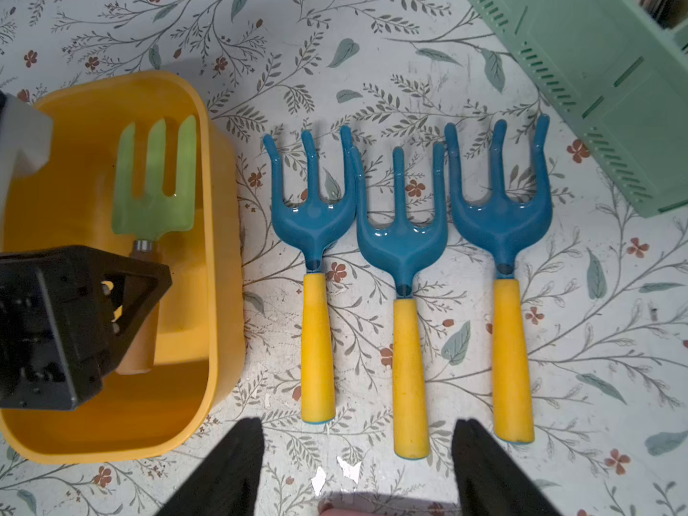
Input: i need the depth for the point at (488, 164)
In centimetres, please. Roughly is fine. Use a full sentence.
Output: The range from the camera to the point at (488, 164) is 26 cm.
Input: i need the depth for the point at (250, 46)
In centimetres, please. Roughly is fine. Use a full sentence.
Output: The range from the camera to the point at (250, 46) is 31 cm.
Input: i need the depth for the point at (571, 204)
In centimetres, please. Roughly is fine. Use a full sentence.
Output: The range from the camera to the point at (571, 204) is 24 cm.
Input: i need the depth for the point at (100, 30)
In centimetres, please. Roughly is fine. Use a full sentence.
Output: The range from the camera to the point at (100, 30) is 35 cm.
